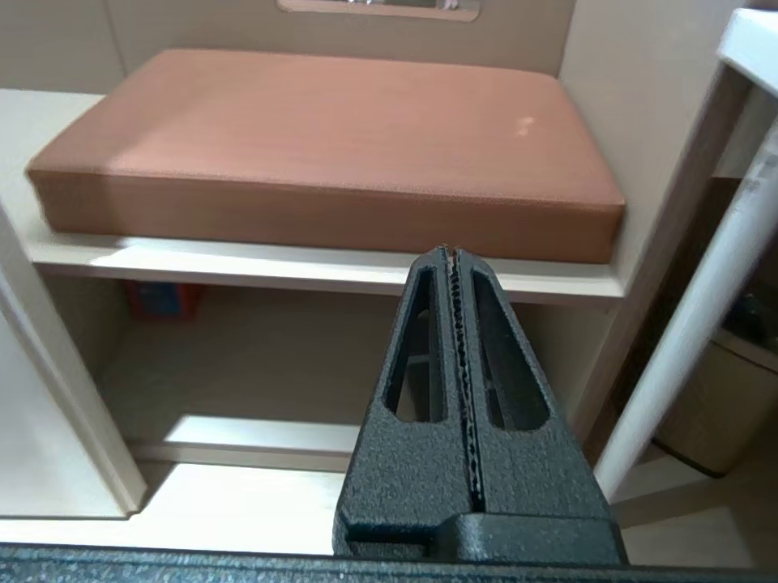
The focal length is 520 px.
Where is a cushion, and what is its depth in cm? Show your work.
Location: (332, 137)
Edges: (56, 136), (609, 168)
Size in pixels = √((609 − 56)² + (168 − 136)²) = 554 px
Actual size ≈ 67.6 cm
Depth = focal length × actual size / size in pixels = 520 × 67.6 / 554 = 63.5 cm
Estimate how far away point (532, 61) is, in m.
0.907
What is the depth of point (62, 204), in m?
0.612
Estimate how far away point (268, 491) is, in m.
0.840
